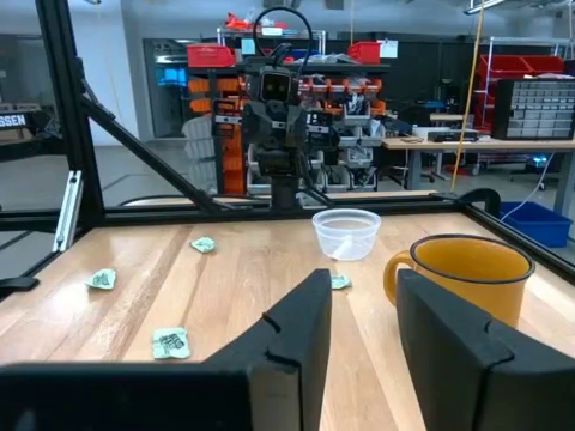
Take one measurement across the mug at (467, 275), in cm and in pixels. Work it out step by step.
True size ≈ 13.5 cm
Opposite edges: (389, 261), (524, 286)
Size in pixels = √((524 - 389)² + (286 - 261)²) = 137 px
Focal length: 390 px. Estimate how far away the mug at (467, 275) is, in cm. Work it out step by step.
Distance from the camera = focal length × true size / size in pixels = 390 × 13.5 / 137 = 38.4 cm
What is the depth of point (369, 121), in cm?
228.5
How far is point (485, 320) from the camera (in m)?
0.073
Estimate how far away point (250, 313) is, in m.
0.437
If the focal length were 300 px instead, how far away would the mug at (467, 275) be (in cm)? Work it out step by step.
Distance from the camera = focal length × true size / size in pixels = 300 × 13.5 / 137 = 29.6 cm
